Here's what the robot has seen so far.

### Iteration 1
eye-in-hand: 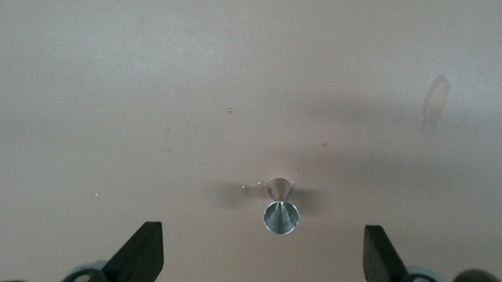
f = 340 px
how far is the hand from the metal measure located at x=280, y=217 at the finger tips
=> ~32.4 centimetres

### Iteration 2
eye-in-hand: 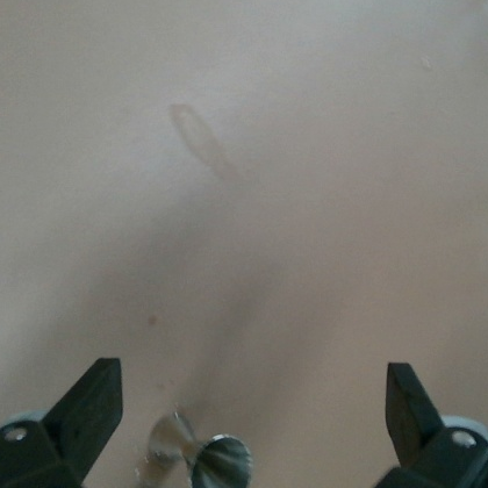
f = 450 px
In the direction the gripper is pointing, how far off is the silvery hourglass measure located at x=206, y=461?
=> ~14.7 centimetres
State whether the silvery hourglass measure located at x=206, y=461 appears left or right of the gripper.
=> Left
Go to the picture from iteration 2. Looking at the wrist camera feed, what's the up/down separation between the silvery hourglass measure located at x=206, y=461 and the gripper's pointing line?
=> 13.0 centimetres down
